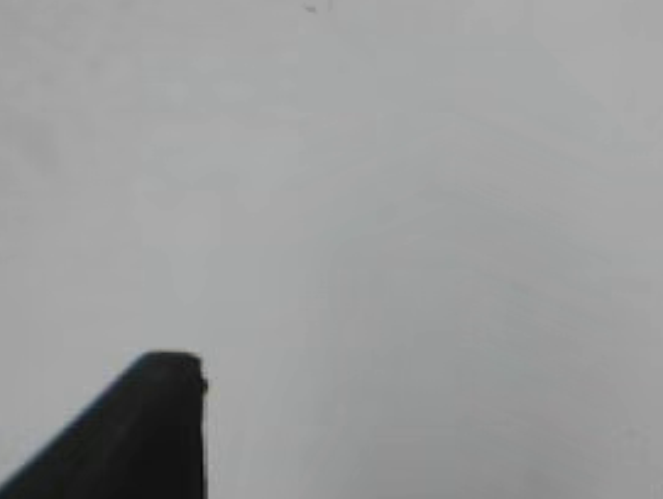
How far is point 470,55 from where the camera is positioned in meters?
0.461

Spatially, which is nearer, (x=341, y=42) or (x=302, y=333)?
(x=302, y=333)

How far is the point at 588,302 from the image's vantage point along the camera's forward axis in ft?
1.313

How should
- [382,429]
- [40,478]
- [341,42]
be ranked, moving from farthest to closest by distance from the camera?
[341,42] > [382,429] > [40,478]

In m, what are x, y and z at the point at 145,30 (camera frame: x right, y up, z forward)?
(-0.070, 0.084, 0.465)

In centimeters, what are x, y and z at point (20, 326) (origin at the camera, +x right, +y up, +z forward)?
(-9.7, -2.4, 39.4)

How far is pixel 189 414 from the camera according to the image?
11.2 centimetres

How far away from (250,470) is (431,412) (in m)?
0.058

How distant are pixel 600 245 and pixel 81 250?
176 mm

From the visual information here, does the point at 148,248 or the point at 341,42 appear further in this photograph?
the point at 341,42

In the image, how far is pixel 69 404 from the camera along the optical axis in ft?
1.244

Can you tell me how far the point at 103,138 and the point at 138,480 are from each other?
34.9cm

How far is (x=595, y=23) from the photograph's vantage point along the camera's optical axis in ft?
1.550

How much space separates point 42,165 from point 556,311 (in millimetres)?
184

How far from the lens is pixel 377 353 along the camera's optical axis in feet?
1.276

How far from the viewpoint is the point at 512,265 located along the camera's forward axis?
16.07 inches

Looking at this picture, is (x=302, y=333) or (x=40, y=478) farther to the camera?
(x=302, y=333)

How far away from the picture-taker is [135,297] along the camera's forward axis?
0.400 metres

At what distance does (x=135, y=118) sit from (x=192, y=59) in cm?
3.4

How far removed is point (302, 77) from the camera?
0.453 m

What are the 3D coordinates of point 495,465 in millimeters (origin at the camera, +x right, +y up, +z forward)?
(50, -66, 368)

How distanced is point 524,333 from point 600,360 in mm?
26

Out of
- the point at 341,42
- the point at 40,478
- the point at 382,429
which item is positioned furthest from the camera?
the point at 341,42
